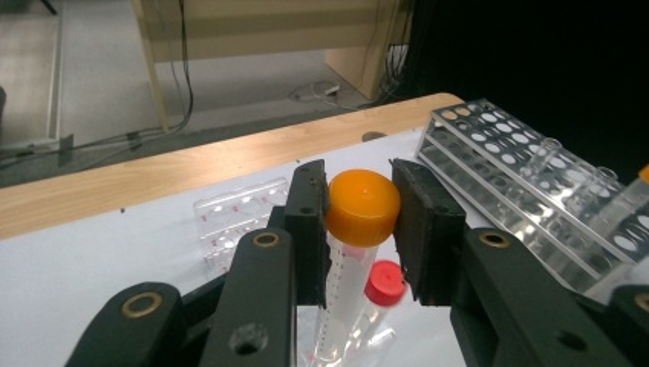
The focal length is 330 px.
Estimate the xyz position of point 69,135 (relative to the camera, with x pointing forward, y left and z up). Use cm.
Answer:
(146.5, 113.4, 21.6)

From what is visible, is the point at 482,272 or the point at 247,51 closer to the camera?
the point at 482,272

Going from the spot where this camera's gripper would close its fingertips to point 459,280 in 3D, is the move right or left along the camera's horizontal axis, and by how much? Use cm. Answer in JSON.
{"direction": "right", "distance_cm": 2.1}

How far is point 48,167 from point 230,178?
4.304ft

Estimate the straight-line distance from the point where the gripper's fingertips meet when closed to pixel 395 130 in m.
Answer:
0.445

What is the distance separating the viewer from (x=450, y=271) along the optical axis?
0.081 metres

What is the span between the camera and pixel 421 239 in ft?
0.267

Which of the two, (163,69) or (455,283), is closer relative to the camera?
(455,283)

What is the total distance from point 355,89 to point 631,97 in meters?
1.459

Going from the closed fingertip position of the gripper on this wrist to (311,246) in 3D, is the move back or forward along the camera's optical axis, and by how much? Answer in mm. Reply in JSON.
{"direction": "back", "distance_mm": 34}

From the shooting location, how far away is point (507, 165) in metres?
0.341

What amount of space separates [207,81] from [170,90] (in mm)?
250

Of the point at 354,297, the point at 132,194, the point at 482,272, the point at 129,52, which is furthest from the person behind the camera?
the point at 129,52

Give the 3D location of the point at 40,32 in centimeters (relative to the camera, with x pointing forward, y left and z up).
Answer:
(220.5, 189.7, 100.9)

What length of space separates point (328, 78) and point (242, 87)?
0.567 m

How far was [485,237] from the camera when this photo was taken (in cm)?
7.2

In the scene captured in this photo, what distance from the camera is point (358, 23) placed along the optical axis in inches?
62.95

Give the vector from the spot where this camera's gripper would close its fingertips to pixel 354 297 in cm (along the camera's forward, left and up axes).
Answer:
(2.5, -0.2, -4.5)

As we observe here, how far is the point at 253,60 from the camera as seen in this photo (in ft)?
7.396

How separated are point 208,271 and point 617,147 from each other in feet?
3.325

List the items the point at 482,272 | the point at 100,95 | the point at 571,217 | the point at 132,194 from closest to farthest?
the point at 482,272 → the point at 571,217 → the point at 132,194 → the point at 100,95

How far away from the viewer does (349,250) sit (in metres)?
0.106

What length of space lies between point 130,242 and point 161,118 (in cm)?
137.5

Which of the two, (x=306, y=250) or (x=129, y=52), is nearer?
(x=306, y=250)

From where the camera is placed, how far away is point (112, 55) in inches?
81.97

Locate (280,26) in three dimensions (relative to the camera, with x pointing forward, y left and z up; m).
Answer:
(1.446, 0.191, 0.686)

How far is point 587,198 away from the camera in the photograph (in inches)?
11.46
